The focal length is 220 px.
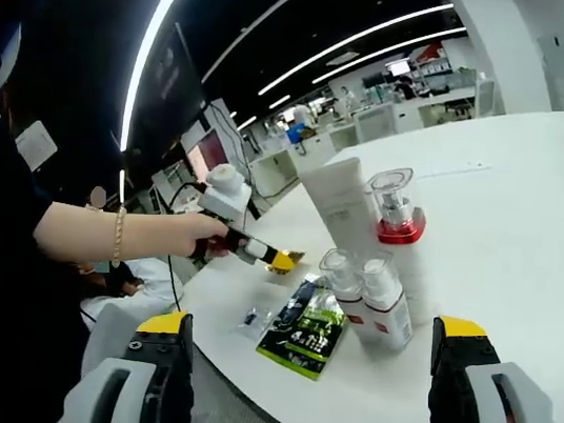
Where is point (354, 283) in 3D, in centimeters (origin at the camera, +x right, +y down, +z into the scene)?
(5.9, 6.0, 16.9)

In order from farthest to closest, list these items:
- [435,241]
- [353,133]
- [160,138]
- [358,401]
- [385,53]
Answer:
[385,53] > [353,133] > [160,138] > [435,241] > [358,401]

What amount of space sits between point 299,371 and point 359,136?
6.190ft

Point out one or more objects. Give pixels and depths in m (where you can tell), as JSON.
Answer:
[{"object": "tall white tube", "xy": [343, 205], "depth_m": 0.188}, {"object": "green sachet", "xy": [306, 330], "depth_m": 0.261}, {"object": "small clear packet", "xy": [252, 317]}, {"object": "red collar", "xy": [398, 220], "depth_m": 0.154}]

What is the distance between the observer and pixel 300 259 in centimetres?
43.3

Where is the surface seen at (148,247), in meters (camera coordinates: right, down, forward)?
(-0.170, 0.045, 0.243)

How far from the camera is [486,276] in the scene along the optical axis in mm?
172

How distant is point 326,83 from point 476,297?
6.112 m

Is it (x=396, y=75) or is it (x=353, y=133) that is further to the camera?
(x=396, y=75)

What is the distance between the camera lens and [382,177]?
16.3 centimetres

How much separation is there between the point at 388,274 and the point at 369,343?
116mm

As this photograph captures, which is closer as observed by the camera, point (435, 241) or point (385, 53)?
point (435, 241)

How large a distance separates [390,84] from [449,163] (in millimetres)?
5000

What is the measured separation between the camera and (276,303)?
350 mm

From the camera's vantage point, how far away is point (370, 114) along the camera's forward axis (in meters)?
1.698

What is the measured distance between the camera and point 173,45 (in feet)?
1.800

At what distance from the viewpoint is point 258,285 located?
424 mm

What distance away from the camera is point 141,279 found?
1.722 ft
